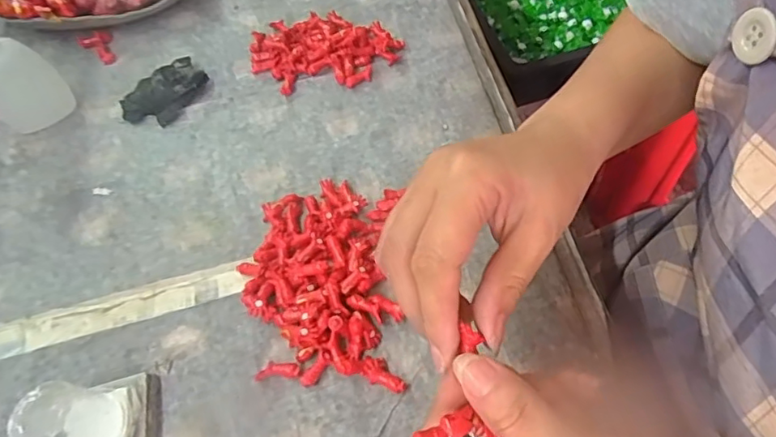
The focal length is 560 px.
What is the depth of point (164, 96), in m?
0.405
